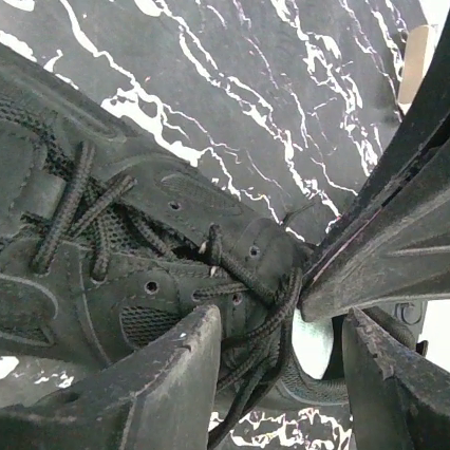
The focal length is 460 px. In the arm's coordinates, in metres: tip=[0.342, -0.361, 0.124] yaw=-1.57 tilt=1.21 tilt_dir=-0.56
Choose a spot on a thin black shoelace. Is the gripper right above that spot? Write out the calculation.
Thin black shoelace: at (256, 374)
Where the gripper would land: (250, 310)
Offset right in the image ≈ 0.007 m
Offset up in the image ≈ -0.024 m
Image right, in the arm's axes = (cos(yaw), sin(yaw)) = (cos(-1.57), sin(-1.57)) = (0.001, -1.000)
Image up, in the arm's axes = (-sin(yaw), cos(yaw)) = (1.000, 0.001)
Move = offset right · image right + offset up · image up = 0.007 · (0.001, -1.000) + (-0.024) · (1.000, 0.001) = (-0.024, -0.007) m
Target = tip + move = (0.342, -0.361) + (-0.024, -0.007) = (0.318, -0.368) m
Length of the move = √((-0.024)² + (-0.007)²) = 0.025 m
Lined up (within 0.02 m)? 0.025 ≥ 0.02, so no
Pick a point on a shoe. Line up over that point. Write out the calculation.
Shoe: at (43, 238)
Where the gripper would land: (250, 310)
Offset right in the image ≈ -0.060 m
Offset up in the image ≈ 0.021 m
Image right, in the arm's axes = (cos(yaw), sin(yaw)) = (cos(-1.57), sin(-1.57)) = (0.001, -1.000)
Image up, in the arm's axes = (-sin(yaw), cos(yaw)) = (1.000, 0.001)
Move = offset right · image right + offset up · image up = -0.060 · (0.001, -1.000) + 0.021 · (1.000, 0.001) = (0.021, 0.060) m
Target = tip + move = (0.342, -0.361) + (0.021, 0.060) = (0.363, -0.301) m
Length of the move = √(0.021² + 0.060²) = 0.064 m
Lined up to begin with (within 0.02 m)? 0.064 ≥ 0.02, so no
